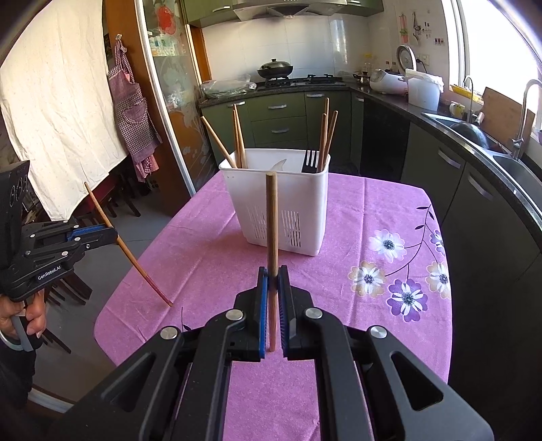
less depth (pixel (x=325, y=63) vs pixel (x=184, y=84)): Pixel (x=184, y=84)
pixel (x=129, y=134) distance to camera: 1004 millimeters
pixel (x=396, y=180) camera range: 1008 millimeters
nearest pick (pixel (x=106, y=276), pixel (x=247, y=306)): Pixel (x=247, y=306)
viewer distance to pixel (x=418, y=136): 693 millimeters
